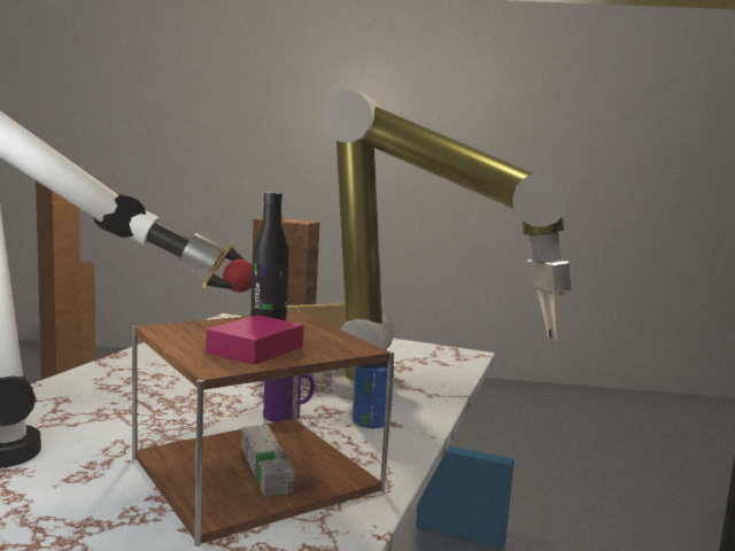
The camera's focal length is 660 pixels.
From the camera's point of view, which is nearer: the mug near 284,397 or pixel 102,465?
pixel 102,465
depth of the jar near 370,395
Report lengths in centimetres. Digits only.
128.7
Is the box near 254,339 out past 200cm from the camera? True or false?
False.
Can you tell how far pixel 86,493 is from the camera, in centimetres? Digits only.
99.9
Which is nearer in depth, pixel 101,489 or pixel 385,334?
pixel 101,489
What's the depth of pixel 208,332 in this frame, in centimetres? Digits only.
95.5
